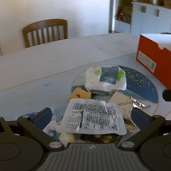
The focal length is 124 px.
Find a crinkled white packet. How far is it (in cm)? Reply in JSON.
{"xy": [93, 115], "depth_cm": 20.8}
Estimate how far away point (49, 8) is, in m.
1.022
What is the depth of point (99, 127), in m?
0.198
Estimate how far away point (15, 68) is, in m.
0.423
